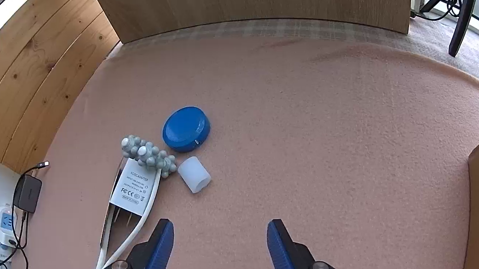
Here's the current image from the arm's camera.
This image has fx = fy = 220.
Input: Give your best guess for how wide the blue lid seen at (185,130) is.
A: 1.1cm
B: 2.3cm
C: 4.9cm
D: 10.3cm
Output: C: 4.9cm
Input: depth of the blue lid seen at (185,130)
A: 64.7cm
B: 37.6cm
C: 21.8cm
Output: C: 21.8cm
